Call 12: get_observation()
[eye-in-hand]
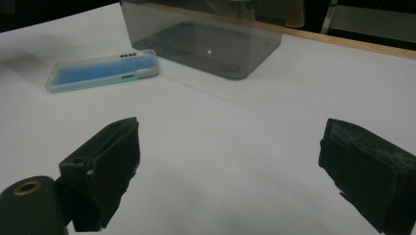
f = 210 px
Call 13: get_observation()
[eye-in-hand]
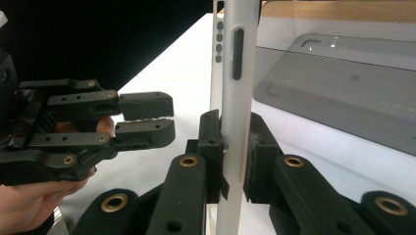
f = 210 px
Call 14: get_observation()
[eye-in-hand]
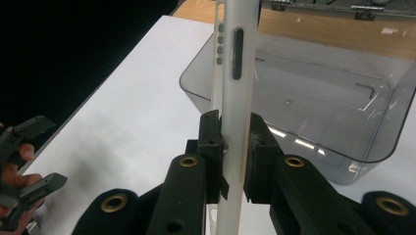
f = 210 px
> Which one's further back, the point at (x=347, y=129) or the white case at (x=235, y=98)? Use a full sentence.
Of the two, the point at (x=347, y=129) and the white case at (x=235, y=98), the farther is the point at (x=347, y=129).
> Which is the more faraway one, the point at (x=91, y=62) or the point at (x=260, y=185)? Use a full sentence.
Comparing the point at (x=91, y=62) with the point at (x=260, y=185), the object at greater depth is the point at (x=91, y=62).
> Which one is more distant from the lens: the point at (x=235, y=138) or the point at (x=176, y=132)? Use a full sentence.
Ranking the point at (x=235, y=138) and the point at (x=176, y=132) by depth, the farther comes out as the point at (x=176, y=132).
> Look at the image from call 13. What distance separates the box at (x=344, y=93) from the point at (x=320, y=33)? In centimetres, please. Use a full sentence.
The Euclidean distance from the box at (x=344, y=93) to the point at (x=320, y=33) measures 20.3 centimetres.
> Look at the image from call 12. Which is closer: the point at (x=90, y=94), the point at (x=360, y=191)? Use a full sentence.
Measured from the camera, the closer of the point at (x=90, y=94) and the point at (x=360, y=191) is the point at (x=360, y=191).
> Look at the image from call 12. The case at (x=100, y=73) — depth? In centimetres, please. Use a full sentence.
From the lens, the case at (x=100, y=73) is about 30.6 centimetres away.
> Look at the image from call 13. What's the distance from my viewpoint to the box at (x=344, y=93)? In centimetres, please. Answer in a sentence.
The distance between the camera and the box at (x=344, y=93) comes out to 19.1 centimetres.
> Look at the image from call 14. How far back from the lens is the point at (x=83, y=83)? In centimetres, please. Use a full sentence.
The z-distance from the camera to the point at (x=83, y=83) is 86.5 centimetres.
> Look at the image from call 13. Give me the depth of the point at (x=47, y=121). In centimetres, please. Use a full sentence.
The distance between the lens and the point at (x=47, y=121) is 16.1 centimetres.
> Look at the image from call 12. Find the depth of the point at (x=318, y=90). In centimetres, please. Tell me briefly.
The scene depth at the point at (x=318, y=90) is 26.6 centimetres.
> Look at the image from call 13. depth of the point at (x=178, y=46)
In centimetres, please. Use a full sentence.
Seen from the camera, the point at (x=178, y=46) lies at a depth of 49.8 centimetres.
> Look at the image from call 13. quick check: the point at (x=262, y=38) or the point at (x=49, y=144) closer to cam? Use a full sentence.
Of the point at (x=262, y=38) and the point at (x=49, y=144), the lower depth value goes to the point at (x=49, y=144).
